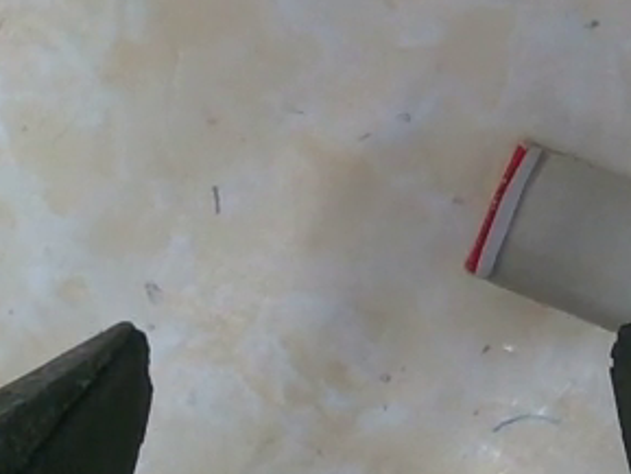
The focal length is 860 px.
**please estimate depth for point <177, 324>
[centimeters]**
I'd say 24.2cm.

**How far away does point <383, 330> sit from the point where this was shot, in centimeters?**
The depth is 23.4cm.

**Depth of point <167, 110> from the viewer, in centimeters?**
Depth: 23.6cm.

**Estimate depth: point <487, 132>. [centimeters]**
About 22.4cm.

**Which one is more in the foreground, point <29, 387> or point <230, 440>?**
Point <29, 387> is closest.

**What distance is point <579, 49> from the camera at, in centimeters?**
Its depth is about 21.8cm.

